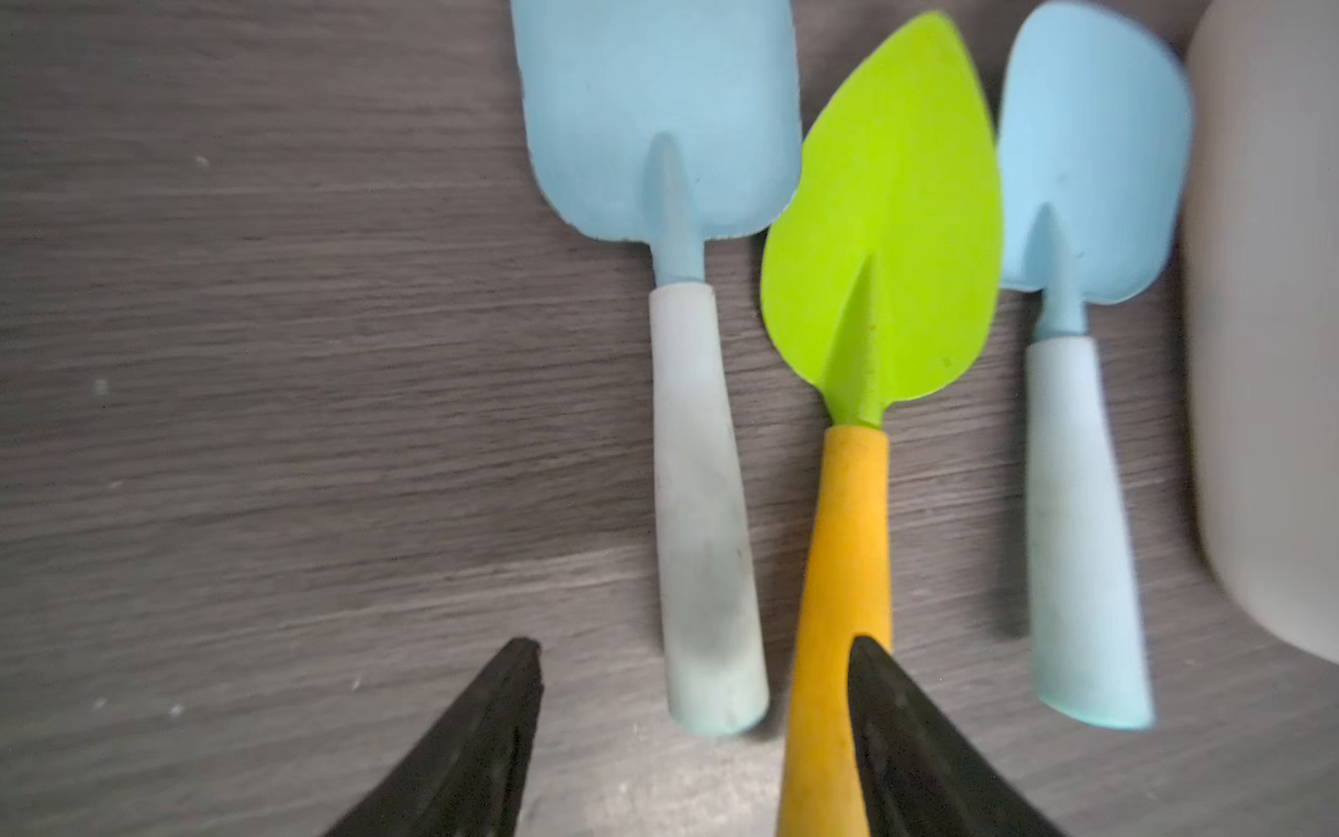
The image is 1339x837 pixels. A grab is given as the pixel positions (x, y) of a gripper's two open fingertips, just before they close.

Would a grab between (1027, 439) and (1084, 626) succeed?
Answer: No

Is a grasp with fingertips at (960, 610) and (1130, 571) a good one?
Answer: Yes

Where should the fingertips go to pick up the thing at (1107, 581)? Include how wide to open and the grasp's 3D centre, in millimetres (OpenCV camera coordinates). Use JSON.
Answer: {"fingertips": [[969, 544], [1135, 527]], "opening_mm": 61, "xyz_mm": [115, 38, 143]}

